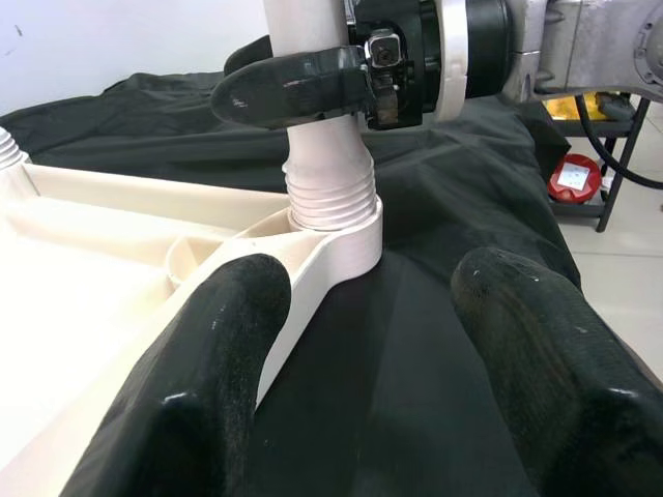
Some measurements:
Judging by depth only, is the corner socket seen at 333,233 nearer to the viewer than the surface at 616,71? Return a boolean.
false
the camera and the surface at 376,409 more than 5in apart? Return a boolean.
true
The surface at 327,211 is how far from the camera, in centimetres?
The depth is 24.4cm.
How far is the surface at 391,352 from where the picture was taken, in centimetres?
Maybe 22.6cm.
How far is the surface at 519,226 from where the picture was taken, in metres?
Maybe 0.296m.
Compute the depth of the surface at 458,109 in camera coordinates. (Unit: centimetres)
Roughly 18.6cm.
